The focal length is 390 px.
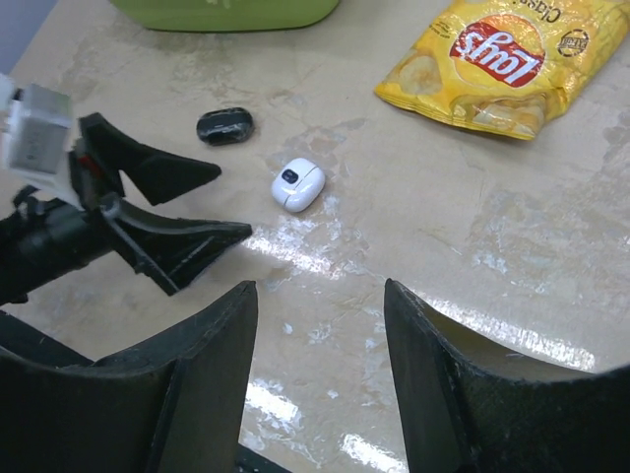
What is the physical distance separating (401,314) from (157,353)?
6.7cm

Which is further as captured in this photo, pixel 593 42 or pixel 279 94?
pixel 279 94

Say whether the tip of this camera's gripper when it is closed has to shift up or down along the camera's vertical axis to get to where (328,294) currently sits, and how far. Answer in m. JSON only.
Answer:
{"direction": "down", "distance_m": 0.030}

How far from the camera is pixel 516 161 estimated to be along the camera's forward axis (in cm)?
35.6

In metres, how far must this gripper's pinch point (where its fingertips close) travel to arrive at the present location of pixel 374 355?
0.21

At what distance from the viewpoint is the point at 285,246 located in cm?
38.7

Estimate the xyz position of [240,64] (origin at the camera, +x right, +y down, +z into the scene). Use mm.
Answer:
(-102, -221, 478)

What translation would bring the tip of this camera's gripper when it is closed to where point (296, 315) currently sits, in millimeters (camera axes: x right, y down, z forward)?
(-23, 50, 213)

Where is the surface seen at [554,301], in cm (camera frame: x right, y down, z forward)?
(18.9, 4.8, 31.3)

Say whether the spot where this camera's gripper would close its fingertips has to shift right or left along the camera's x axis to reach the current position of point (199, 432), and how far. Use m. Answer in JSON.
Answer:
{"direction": "left", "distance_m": 0.025}

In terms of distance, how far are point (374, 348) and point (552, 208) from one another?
198mm

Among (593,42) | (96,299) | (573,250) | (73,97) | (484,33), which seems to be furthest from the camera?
(73,97)

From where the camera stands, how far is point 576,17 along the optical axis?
1.147 feet

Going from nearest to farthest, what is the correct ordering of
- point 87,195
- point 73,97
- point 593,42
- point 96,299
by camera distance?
point 87,195, point 593,42, point 96,299, point 73,97

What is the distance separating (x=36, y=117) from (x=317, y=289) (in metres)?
0.24

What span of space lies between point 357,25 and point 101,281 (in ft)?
1.36

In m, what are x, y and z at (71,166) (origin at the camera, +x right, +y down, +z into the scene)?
(-0.181, -0.055, 0.276)

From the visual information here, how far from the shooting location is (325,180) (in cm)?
39.8

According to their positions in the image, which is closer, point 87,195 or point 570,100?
point 87,195

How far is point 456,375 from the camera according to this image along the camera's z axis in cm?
6.8

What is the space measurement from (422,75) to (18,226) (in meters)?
0.37

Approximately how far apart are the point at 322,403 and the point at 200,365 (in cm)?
27.7

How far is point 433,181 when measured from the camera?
0.37m

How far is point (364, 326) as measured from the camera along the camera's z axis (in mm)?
344

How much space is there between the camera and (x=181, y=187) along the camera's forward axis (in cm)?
38.4

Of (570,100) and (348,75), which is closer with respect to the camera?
(570,100)

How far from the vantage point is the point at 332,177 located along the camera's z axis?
0.40 metres
